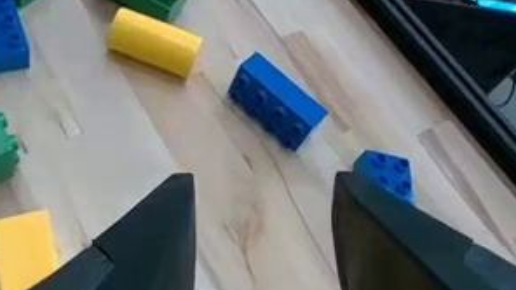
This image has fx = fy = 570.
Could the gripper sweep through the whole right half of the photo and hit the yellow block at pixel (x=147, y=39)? no
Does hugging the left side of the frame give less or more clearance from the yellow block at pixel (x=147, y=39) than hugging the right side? less
